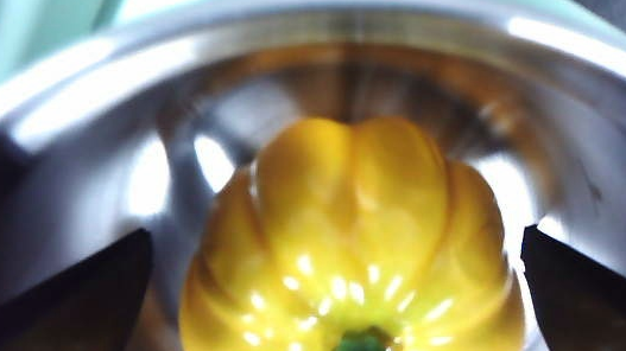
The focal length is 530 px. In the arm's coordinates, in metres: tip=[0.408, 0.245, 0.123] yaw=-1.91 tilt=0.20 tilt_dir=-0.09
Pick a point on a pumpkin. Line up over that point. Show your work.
Pumpkin: at (356, 279)
Going straight down, the gripper lands at: (340, 245)
Offset right in the image: about 0.004 m
Offset up in the image: about 0.004 m
Image right, in the arm's axes = (cos(yaw), sin(yaw)) = (cos(-1.91), sin(-1.91)) = (-0.333, -0.943)
Image up, in the arm's axes = (-sin(yaw), cos(yaw)) = (0.943, -0.333)
Move = offset right * image right + offset up * image up = 0.004 * (-0.333, -0.943) + 0.004 * (0.943, -0.333) = (0.002, -0.005) m
New position = tip + move = (0.408, 0.245) + (0.002, -0.005) = (0.410, 0.240) m
Length of the move = sqrt(0.002^2 + (-0.005)^2) = 0.005 m
Lined up before the move (within 0.02 m)? 0.005 < 0.02, so yes
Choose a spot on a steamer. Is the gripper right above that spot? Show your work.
Steamer: at (339, 61)
Going straight down, the gripper lands at: (340, 245)
Offset right in the image: about -0.003 m
Offset up in the image: about 0.039 m
Image right, in the arm's axes = (cos(yaw), sin(yaw)) = (cos(-1.91), sin(-1.91)) = (-0.333, -0.943)
Image up, in the arm's axes = (-sin(yaw), cos(yaw)) = (0.943, -0.333)
Move = offset right * image right + offset up * image up = -0.003 * (-0.333, -0.943) + 0.039 * (0.943, -0.333) = (0.038, -0.010) m
New position = tip + move = (0.408, 0.245) + (0.038, -0.010) = (0.446, 0.235) m
Length of the move = sqrt(0.038^2 + (-0.010)^2) = 0.039 m
Lined up (within 0.02 m)? 0.039 >= 0.02, so no
